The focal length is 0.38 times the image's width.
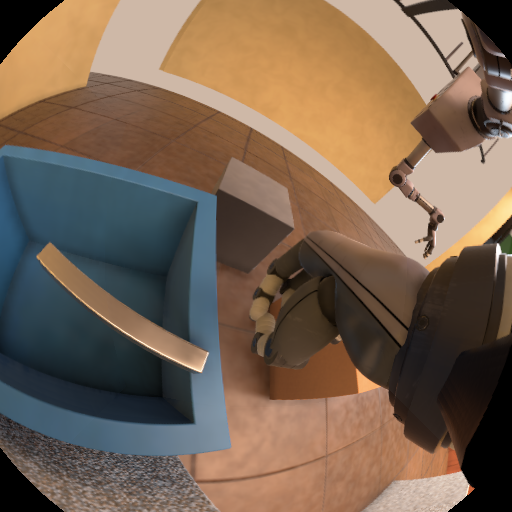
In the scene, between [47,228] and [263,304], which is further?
[47,228]

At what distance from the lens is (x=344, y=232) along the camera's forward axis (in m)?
1.352

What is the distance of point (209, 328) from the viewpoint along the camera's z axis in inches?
6.56

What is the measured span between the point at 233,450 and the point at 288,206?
620 millimetres

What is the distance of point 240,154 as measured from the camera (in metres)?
1.127

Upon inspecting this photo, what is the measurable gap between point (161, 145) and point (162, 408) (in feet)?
3.185

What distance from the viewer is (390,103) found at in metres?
2.460

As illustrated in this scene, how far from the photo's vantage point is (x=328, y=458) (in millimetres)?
320

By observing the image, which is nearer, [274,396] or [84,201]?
[84,201]

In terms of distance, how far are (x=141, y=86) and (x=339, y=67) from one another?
347.0 cm

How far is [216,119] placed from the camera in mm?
1391

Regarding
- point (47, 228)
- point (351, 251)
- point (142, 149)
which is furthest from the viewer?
point (142, 149)

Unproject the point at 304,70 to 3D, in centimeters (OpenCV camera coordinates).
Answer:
(90.6, -346.5, 232.4)

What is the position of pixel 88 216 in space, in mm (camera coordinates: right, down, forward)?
(-277, -65, 229)

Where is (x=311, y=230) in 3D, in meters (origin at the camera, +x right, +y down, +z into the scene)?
(0.305, -0.140, 1.022)

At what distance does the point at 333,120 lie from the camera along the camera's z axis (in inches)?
120.43

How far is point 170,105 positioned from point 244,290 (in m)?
1.586

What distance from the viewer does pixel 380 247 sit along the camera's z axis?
190.5cm

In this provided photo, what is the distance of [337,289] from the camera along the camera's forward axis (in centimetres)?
6.6

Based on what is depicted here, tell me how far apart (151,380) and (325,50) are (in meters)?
4.602

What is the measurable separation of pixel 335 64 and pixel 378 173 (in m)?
2.788

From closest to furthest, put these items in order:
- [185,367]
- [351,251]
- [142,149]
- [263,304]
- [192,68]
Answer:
[351,251]
[185,367]
[263,304]
[142,149]
[192,68]
